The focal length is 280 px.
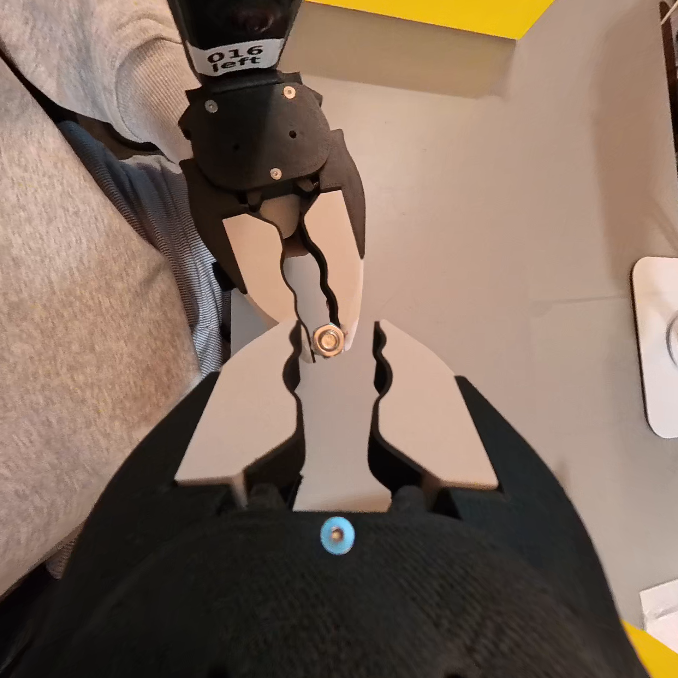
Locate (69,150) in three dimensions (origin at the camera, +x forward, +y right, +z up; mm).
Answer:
(219, -207, 145)

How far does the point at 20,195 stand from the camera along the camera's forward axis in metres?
0.196

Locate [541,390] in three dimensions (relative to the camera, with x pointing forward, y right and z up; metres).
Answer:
(0.321, 0.228, -0.058)

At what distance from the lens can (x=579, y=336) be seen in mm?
337

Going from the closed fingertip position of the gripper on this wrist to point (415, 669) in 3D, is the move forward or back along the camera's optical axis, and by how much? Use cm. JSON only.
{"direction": "back", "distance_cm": 10.8}

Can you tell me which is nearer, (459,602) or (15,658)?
(459,602)

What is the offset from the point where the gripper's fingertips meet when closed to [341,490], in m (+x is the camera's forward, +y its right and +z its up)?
(0.122, 0.002, -0.150)

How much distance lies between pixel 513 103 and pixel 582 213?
158 millimetres

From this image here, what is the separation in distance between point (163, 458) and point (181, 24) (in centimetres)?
13.9

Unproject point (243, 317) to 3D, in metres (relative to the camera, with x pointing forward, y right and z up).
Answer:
(0.261, -0.087, 0.020)

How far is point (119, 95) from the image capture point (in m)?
0.190

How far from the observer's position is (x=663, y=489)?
345 millimetres

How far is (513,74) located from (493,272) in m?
0.251

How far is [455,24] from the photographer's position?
324mm

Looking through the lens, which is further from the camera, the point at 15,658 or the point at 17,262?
the point at 15,658

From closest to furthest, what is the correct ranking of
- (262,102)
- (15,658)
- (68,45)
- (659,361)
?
1. (262,102)
2. (68,45)
3. (15,658)
4. (659,361)

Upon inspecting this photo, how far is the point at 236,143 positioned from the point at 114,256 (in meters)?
0.152

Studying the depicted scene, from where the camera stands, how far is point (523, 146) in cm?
34.1

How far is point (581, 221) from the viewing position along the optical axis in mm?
351

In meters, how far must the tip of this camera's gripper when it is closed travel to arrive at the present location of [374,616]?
0.115

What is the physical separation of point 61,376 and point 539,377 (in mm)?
437

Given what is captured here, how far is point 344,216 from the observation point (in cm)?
16.4

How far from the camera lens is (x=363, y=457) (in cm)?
27.4

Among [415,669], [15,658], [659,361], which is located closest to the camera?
[415,669]

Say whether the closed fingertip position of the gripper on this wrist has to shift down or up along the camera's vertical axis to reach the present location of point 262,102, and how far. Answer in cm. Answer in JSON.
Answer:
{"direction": "up", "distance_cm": 11.4}

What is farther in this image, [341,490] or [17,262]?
[341,490]

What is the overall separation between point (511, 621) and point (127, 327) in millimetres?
280
